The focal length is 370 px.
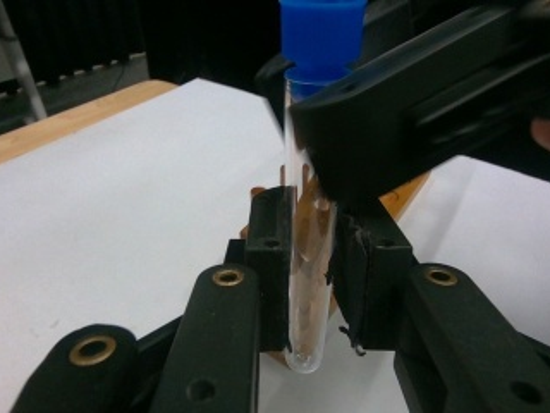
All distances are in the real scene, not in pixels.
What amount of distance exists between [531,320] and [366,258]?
0.227 metres

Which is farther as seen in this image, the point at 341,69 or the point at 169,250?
the point at 169,250

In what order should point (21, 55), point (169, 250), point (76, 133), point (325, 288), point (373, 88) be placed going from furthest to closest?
point (21, 55), point (76, 133), point (169, 250), point (325, 288), point (373, 88)

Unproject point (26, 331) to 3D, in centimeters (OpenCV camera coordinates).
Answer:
(-14.7, 7.4, 22.0)

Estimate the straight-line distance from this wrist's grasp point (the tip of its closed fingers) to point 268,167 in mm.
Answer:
257

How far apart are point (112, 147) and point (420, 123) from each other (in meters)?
0.374

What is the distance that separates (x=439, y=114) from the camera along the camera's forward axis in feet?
0.231

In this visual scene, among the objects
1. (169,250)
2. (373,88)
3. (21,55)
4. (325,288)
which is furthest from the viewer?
(21,55)

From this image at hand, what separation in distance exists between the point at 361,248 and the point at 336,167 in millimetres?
21

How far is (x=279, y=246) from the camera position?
0.079 metres

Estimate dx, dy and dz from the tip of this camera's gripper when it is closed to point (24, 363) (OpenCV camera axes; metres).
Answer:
(-0.148, 0.079, 0.091)

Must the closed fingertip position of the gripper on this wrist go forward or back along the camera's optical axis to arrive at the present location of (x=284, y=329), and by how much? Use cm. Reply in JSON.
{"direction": "back", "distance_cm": 2.8}

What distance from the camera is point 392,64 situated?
6.6cm

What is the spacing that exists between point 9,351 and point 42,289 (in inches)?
1.72

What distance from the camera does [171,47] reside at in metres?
1.346

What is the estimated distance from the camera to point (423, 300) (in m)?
0.064

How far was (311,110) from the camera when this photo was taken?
2.40 inches

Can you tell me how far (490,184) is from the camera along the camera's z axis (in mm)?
354

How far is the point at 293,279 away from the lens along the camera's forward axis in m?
0.090

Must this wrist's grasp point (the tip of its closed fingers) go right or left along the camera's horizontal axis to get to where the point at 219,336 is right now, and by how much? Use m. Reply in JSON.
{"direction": "left", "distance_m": 0.019}

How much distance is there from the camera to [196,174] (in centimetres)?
35.3

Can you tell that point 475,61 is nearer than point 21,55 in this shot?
Yes

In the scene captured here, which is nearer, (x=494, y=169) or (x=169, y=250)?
(x=169, y=250)

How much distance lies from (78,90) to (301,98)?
2.336 metres

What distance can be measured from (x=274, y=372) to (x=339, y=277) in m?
0.138

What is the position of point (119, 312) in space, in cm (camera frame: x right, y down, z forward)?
(-9.7, 6.6, 23.2)

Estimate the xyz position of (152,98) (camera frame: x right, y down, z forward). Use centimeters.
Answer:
(-17.4, -15.2, 53.0)
